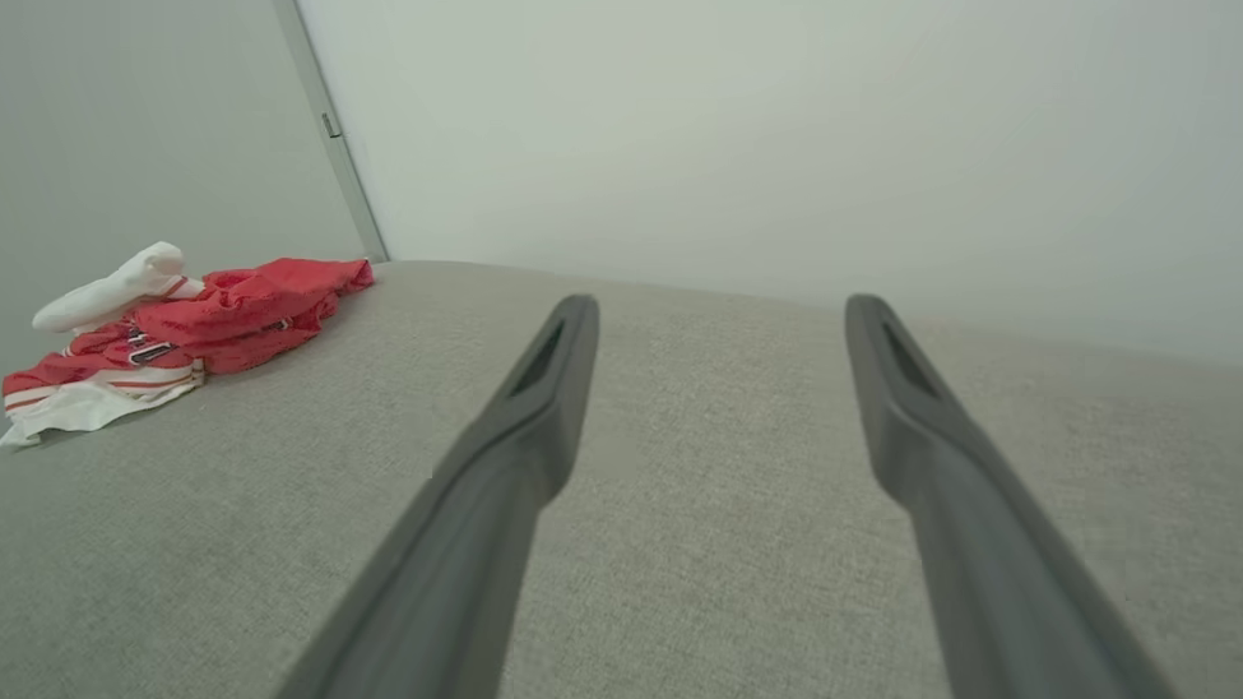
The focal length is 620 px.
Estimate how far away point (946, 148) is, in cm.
54.9
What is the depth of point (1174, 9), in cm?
43.8
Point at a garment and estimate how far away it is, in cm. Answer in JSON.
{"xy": [227, 324], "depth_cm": 40.5}
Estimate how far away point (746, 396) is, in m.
0.35
